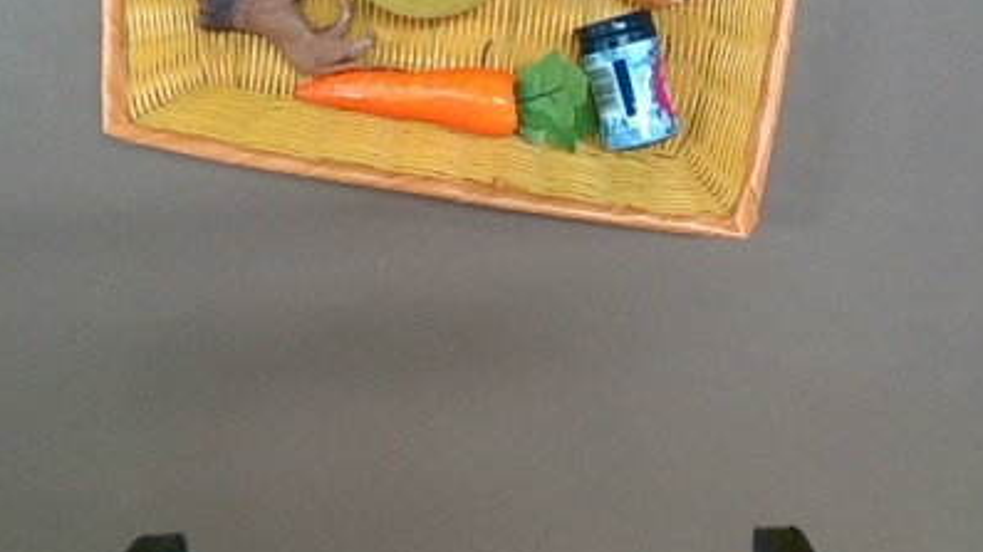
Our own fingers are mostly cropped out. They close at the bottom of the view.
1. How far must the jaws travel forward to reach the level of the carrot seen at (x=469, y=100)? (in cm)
~43.5cm.
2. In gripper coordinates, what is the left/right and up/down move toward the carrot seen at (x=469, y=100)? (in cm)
Left 2.7cm, up 6.9cm.
